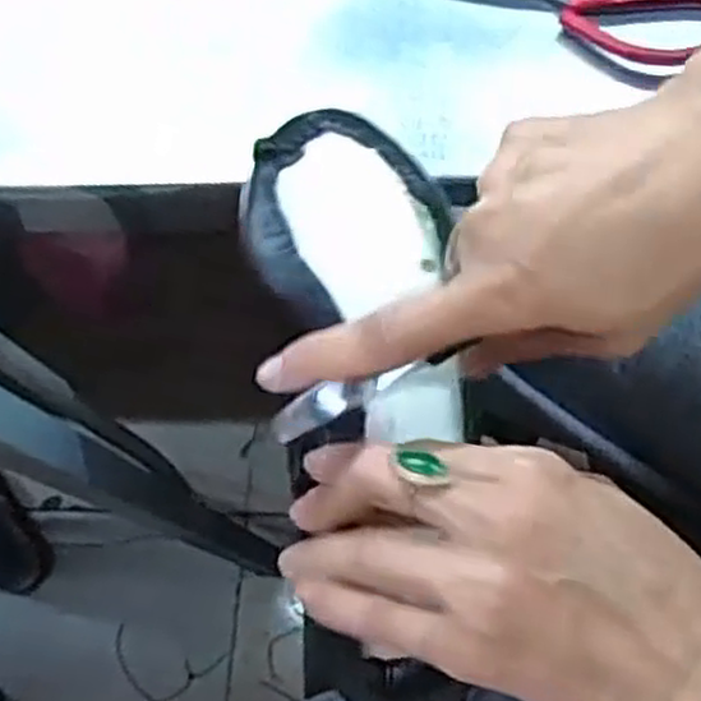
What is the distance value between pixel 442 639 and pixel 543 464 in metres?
0.057

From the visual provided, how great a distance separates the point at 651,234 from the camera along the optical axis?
259 mm

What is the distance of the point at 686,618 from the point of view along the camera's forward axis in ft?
0.852

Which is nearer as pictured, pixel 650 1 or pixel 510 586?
pixel 510 586

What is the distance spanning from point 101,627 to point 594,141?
1.100 meters

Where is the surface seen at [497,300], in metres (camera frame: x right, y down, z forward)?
(0.045, -0.015, 0.277)

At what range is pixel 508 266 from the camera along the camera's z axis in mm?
275

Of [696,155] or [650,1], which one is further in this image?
[650,1]

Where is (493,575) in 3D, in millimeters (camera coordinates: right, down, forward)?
(40, 61, 261)

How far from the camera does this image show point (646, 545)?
26.7 centimetres

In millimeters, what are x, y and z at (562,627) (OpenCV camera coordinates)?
(59, 75, 257)

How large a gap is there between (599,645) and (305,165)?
8.84 inches

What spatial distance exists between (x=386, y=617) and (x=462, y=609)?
31 millimetres

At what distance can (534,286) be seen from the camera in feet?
0.895

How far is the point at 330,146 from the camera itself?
1.284 feet

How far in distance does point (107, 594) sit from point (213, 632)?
147mm

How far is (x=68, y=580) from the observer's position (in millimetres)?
1252

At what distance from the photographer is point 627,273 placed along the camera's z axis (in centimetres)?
26.5

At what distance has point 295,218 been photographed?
1.232 feet

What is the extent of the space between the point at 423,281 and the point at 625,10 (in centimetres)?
26.4
